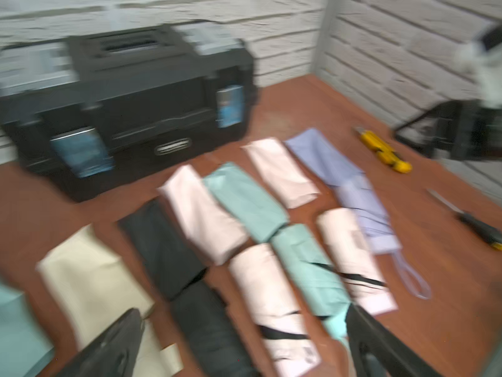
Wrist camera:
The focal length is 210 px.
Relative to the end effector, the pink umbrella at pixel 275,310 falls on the right.
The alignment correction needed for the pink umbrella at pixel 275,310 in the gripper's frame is 3.8 cm right and 16.4 cm down.
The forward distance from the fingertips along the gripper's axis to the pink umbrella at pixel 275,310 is 12.1 cm.
